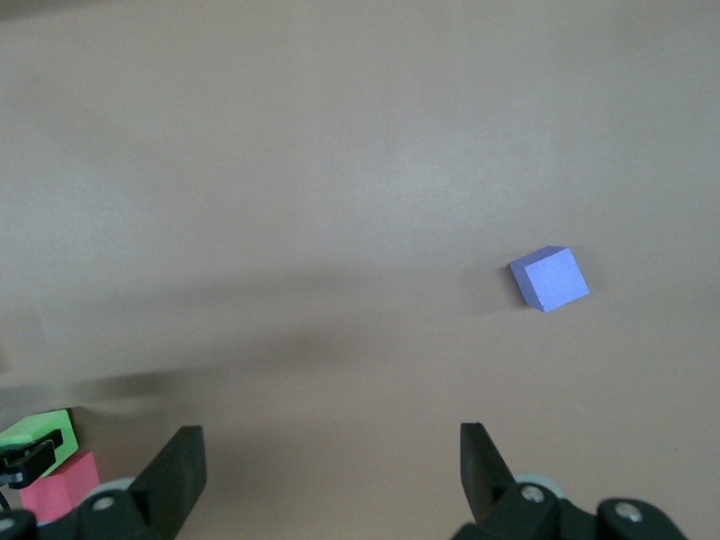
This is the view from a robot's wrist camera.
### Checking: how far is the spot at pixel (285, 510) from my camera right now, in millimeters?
616mm.

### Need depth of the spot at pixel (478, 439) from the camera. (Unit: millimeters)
133mm.

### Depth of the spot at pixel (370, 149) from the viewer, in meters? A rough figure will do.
0.56m.

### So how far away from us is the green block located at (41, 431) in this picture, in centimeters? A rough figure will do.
54cm.

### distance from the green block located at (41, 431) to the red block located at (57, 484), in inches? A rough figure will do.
3in.

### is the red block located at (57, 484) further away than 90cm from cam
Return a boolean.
False

